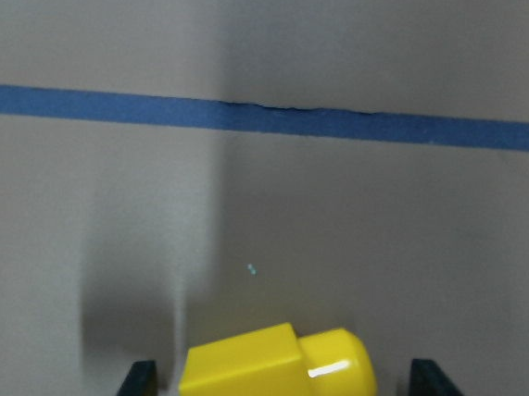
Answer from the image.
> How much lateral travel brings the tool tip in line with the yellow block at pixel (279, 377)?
0.4 centimeters left
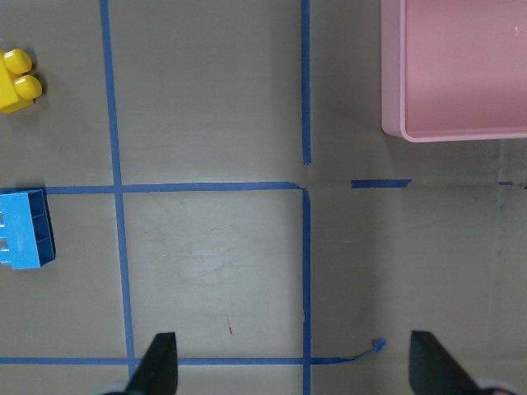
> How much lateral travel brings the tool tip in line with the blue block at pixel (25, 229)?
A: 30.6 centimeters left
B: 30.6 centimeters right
A
